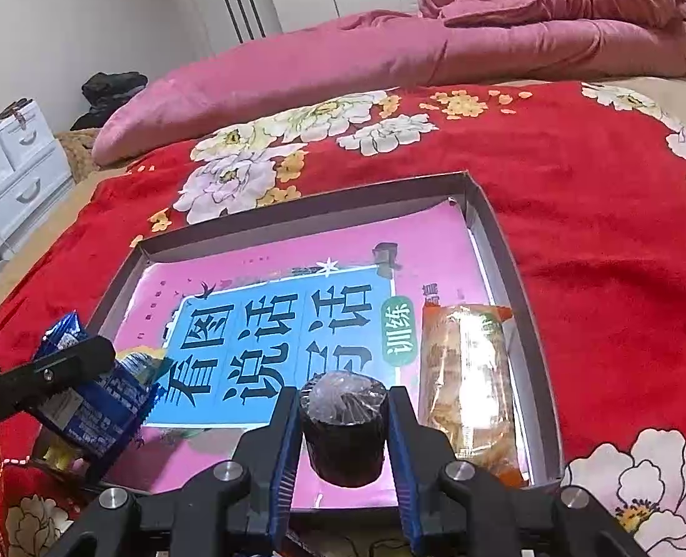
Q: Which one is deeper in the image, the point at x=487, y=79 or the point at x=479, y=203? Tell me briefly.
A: The point at x=487, y=79 is deeper.
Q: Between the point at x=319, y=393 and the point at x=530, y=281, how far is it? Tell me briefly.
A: approx 16.6 cm
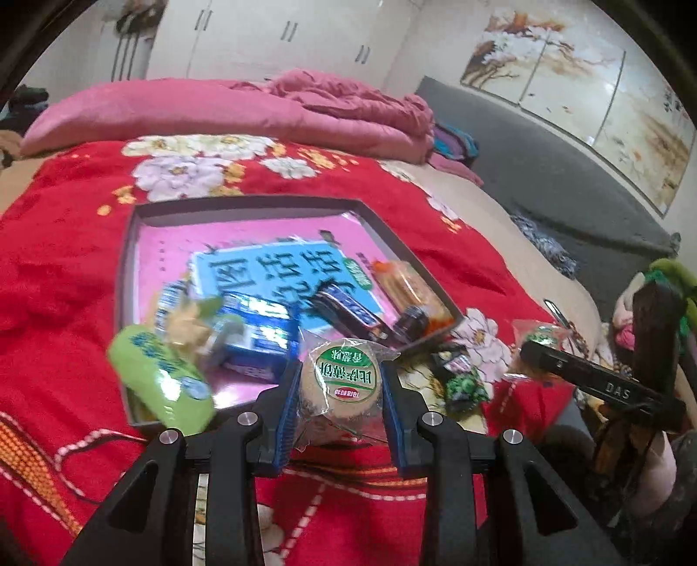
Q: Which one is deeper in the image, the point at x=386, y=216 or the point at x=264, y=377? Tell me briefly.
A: The point at x=386, y=216 is deeper.
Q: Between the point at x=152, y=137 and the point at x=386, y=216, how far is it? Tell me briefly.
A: approx 49.0 cm
